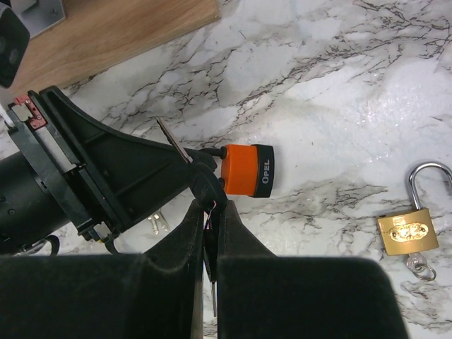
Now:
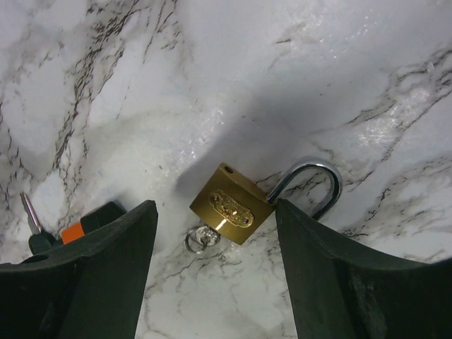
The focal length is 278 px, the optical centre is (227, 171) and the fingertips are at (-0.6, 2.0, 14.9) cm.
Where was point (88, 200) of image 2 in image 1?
[245, 136]
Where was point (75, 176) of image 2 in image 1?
[248, 117]
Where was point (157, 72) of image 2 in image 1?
[352, 92]
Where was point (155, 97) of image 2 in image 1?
[340, 104]
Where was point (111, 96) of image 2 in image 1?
[312, 87]
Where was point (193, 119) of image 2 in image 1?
[354, 129]
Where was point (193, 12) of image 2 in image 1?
[396, 74]
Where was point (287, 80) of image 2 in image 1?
[425, 139]
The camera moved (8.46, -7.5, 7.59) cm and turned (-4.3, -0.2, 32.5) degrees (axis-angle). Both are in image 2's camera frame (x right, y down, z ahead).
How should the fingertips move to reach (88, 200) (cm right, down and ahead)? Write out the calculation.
In image 1: (245, 136)
Lens distortion: small
Corrected for the turn = (245, 136) rotated by (4.3, 0.2, -32.5) degrees = (218, 111)
Parallax in x = 218 - 88 = 130 px
Pixels from centre = 218 - 227 = -9 px
Depth = (focal length · move right - pixels from centre · move ahead) / parallax = (278 · 8.46 - (-9) · 7.59) / 130 = (2351.88 - (-68.31)) / 130 = 2420.19 / 130 = 18.6 cm
Right of the camera = (x - centre x) · depth / focal length = (88 - 227) · 18.6 / 278 = -9.3 cm
Down from the camera = (y - centre y) · depth / focal length = (200 - 171) · 18.6 / 278 = 1.9 cm
From the fingertips = (right, down, depth) - fingertips = (-9.3, 1.9, 18.6) - (-0.6, 2.0, 14.9) = (-8.7, -0.1, 3.7) cm
Between the fingers? no
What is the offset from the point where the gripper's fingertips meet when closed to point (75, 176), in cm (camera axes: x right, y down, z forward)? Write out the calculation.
In image 1: (248, 117)
Lens distortion: small
Corrected for the turn = (248, 117) rotated by (4.3, 0.2, -32.5) degrees = (211, 93)
Parallax in x = 211 - 75 = 136 px
Pixels from centre = 211 - 227 = -16 px
Depth = (focal length · move right - pixels from centre · move ahead) / parallax = (278 · 8.46 - (-16) · 7.59) / 136 = (2351.88 - (-121.44)) / 136 = 2473.32 / 136 = 18.2 cm
Right of the camera ≈ -10.1 cm
Down from the camera ≈ 0.3 cm
From the fingertips = (right, down, depth) - fingertips = (-10.1, 0.3, 18.2) - (-0.6, 2.0, 14.9) = (-9.5, -1.7, 3.3) cm
Between the fingers? no
